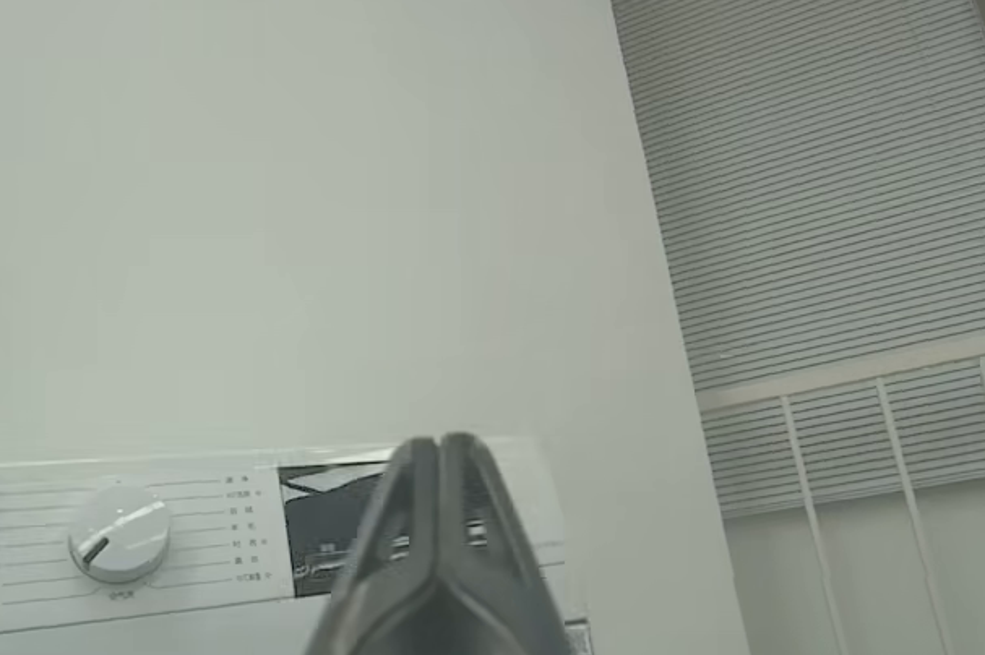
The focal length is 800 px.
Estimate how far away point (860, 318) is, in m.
1.618
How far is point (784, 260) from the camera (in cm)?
168.0
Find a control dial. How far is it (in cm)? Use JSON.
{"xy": [125, 518], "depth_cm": 46.2}
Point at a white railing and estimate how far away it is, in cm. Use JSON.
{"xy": [976, 351], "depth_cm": 149.4}
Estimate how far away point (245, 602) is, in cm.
47.6
